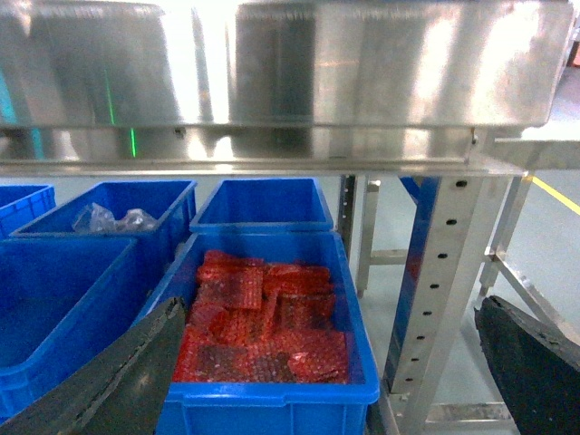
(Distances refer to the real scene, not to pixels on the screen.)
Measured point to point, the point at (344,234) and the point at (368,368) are 69.0 cm apart.
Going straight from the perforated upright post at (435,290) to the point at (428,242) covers 8.1 cm.
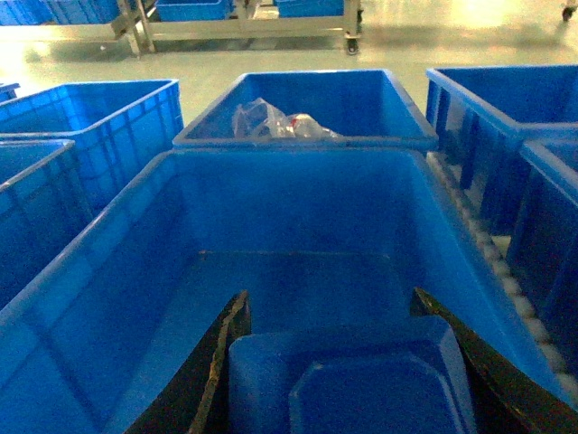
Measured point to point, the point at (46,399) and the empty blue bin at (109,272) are 10.8 cm apart.
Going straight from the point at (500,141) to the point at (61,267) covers 51.5 cm.
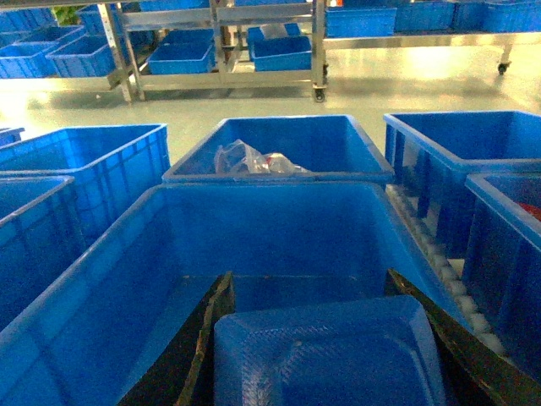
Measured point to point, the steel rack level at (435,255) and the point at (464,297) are 10.3 cm apart.
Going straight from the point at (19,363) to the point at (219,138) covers 64.6 cm.
